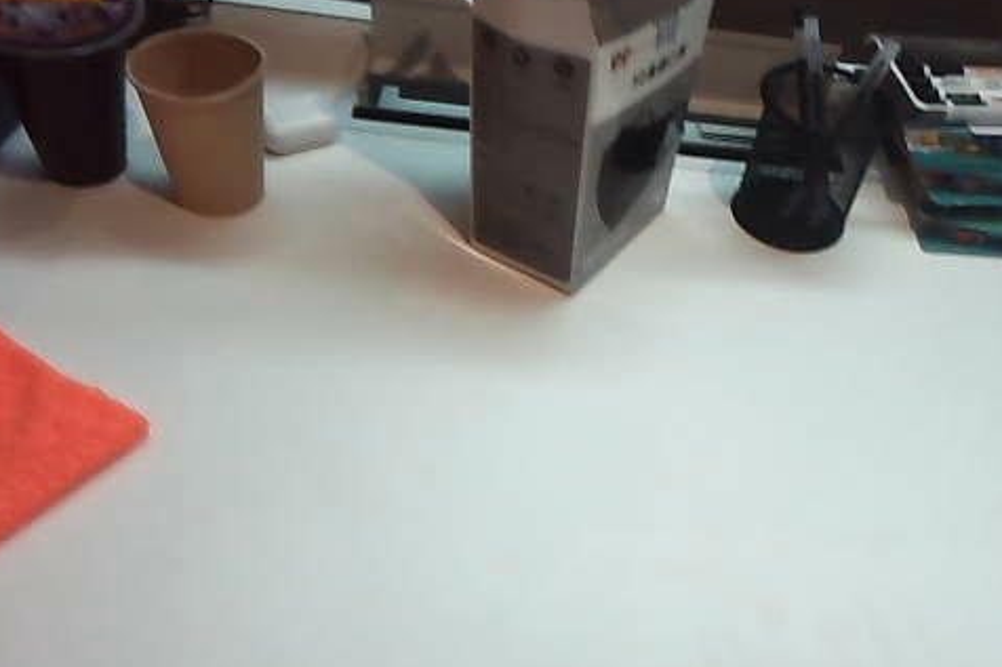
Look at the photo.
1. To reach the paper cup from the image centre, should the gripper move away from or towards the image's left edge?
towards
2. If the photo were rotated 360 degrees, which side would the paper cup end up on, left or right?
left
